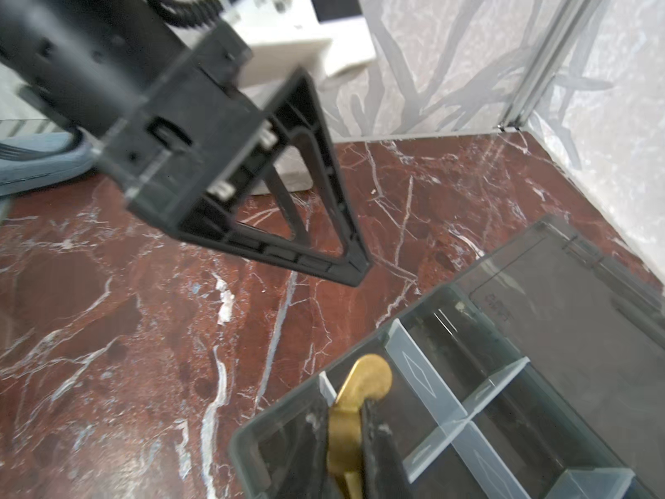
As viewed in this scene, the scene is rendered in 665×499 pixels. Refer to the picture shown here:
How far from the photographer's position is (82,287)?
27.6cm

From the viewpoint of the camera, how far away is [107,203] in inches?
13.13

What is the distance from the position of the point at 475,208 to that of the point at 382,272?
0.521ft

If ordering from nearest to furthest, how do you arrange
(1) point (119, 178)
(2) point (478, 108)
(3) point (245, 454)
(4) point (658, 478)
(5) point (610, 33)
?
(1) point (119, 178) → (3) point (245, 454) → (4) point (658, 478) → (5) point (610, 33) → (2) point (478, 108)

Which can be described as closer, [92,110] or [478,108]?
[92,110]

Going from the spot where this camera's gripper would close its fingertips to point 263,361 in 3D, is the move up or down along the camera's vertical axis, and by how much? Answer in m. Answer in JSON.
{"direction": "down", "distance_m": 0.039}

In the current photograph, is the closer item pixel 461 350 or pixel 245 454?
pixel 245 454

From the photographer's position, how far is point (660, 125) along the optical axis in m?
0.321

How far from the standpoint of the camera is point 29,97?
115 mm

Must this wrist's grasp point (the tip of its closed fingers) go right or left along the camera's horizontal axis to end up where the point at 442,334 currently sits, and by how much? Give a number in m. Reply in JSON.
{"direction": "right", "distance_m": 0.100}

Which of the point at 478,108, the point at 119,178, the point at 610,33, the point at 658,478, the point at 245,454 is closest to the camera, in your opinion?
the point at 119,178

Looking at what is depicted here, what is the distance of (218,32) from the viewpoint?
10.0 cm

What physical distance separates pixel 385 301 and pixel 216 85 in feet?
0.740

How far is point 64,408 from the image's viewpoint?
0.220 m

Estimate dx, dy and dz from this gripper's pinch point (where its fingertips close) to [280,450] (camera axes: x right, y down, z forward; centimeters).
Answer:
(-4.0, 8.8, 11.4)

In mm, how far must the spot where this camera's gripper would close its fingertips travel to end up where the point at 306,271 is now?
49

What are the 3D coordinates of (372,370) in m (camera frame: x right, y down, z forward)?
(0.015, 0.042, 0.103)

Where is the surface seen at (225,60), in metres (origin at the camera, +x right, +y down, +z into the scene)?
(-0.038, -0.062, 0.101)

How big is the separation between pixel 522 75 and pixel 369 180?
33.9 cm

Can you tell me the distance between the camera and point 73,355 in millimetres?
241

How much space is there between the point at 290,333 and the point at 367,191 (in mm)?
194

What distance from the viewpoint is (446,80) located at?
1.489 ft

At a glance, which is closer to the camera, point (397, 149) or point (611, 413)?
point (611, 413)

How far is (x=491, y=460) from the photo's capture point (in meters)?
0.168

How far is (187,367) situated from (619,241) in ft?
1.614

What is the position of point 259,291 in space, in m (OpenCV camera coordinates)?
(-0.071, 0.039, 0.279)

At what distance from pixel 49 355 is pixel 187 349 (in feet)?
0.362
